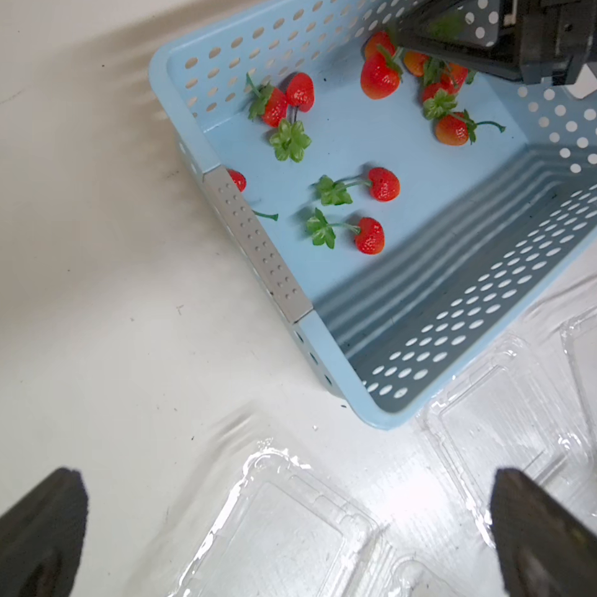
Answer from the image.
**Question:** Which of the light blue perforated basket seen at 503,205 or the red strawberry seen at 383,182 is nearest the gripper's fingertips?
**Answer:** the red strawberry

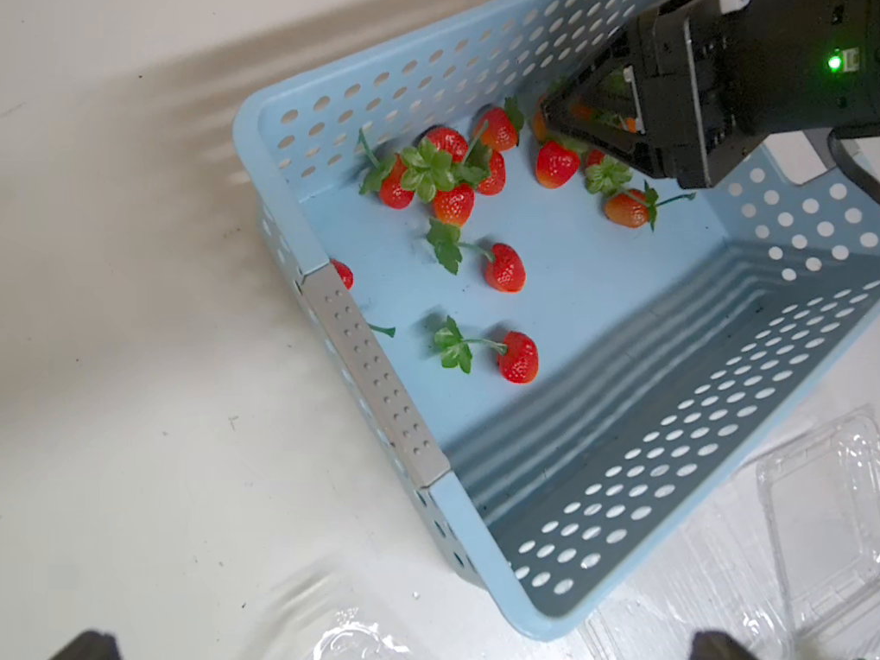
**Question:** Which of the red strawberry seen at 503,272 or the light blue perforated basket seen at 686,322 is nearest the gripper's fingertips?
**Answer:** the red strawberry

